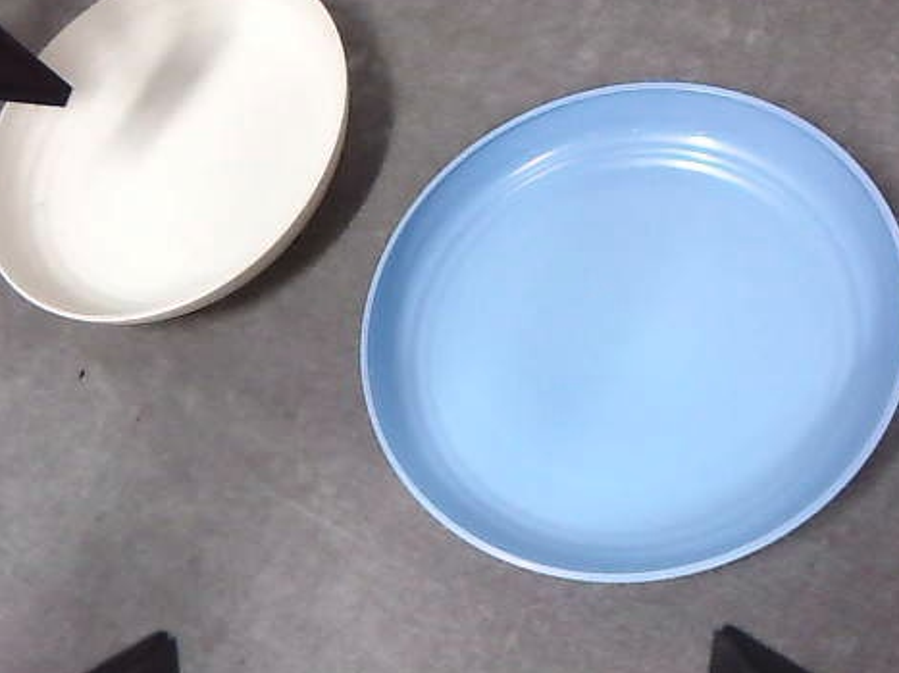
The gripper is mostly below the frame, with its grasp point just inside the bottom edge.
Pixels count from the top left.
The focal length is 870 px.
Of the blue plate seen at (636, 335) and the white plate seen at (141, 200), the manipulator's fingertips sit nearer to the blue plate.
